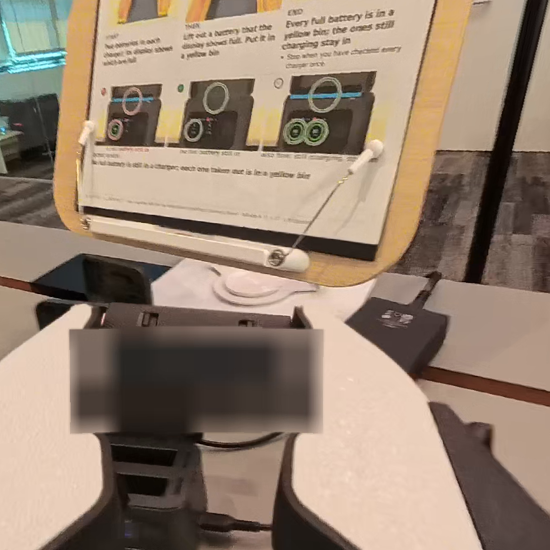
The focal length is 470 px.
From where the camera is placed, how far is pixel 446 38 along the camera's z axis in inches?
12.49

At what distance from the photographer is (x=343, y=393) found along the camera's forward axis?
95mm

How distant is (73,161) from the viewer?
0.446m

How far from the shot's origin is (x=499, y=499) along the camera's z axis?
2.94 inches

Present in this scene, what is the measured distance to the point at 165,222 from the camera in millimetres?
393

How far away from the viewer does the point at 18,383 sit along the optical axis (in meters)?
0.086

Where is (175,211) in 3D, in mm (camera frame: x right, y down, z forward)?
(-86, -49, 388)

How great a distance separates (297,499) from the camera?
6.9 centimetres

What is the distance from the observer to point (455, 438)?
0.086 meters

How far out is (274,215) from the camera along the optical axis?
1.150ft
